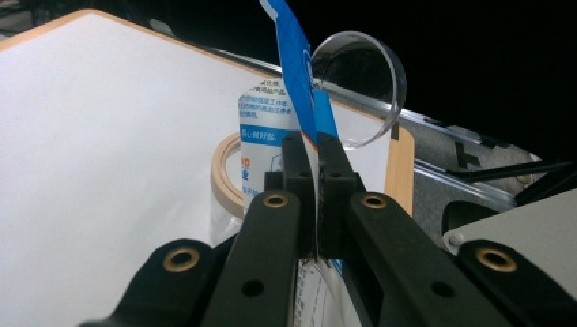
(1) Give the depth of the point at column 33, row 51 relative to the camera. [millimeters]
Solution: Around 379 mm
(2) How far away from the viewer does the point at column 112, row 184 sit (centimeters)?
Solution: Around 28.3 cm
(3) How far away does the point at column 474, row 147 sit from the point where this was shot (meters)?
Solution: Around 1.504 m
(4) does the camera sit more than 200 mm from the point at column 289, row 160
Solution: No
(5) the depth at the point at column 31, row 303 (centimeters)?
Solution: Around 21.0 cm
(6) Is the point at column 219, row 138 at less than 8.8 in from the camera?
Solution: No
